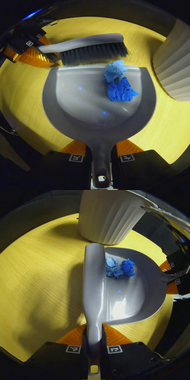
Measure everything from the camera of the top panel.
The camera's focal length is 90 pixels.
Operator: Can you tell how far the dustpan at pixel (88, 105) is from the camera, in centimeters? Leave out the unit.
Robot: 15.7
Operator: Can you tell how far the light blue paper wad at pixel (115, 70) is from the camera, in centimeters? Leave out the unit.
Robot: 14.9
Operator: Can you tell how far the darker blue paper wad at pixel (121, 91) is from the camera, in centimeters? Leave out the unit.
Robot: 14.6
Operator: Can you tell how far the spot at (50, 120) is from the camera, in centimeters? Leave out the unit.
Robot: 10.7
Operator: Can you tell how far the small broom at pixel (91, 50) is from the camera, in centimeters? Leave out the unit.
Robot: 14.3
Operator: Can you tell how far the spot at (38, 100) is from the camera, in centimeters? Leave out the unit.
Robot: 20.1
